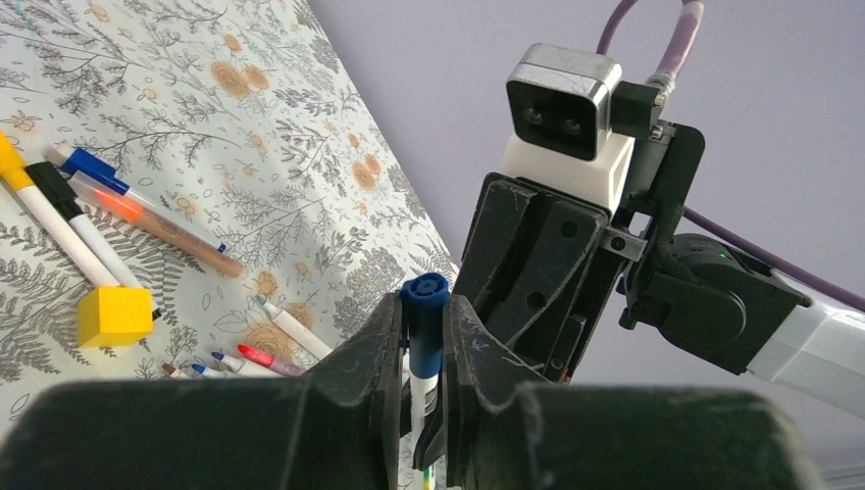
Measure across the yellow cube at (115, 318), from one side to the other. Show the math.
Physical span: about 3.2 cm
Edges: (115, 286), (115, 345)
Apparent span = 345 - 286 = 59 px
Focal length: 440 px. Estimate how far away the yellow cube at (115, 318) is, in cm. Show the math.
Depth = focal length * physical span / apparent span = 440 * 3.2 / 59 = 23.9 cm
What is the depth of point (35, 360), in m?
0.21
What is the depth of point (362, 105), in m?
0.63
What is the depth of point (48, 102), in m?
0.27
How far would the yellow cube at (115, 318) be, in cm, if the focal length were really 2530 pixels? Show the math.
Depth = focal length * physical span / apparent span = 2530 * 3.2 / 59 = 137.2 cm
